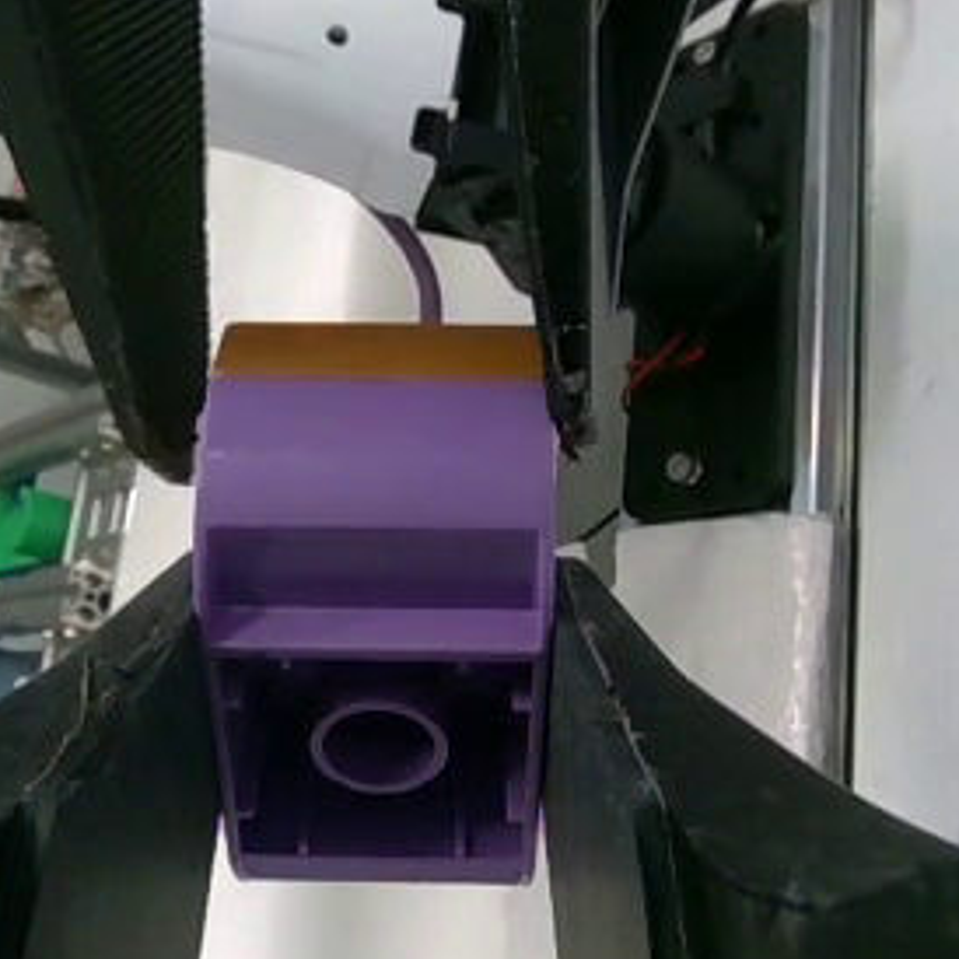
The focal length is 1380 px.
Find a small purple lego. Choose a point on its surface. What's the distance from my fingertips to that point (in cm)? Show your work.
Where the fingertips would meet: pixel (382, 581), depth ≈ 14.9 cm
Small purple lego: pixel (379, 470), depth ≈ 11.8 cm
Forward = object depth − fingertip depth = 11.8 − 14.9 = -3.1 cm
Right of the fingertips ≈ 0.1 cm
Down from the fingertips ≈ -1.3 cm
Distance = √(forward² + right² + down²) = √((-3.1)² + 0.1² + (-1.3)²) = 3.4 cm
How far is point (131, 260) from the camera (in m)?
0.13
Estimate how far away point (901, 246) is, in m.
0.46
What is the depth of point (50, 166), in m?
0.12
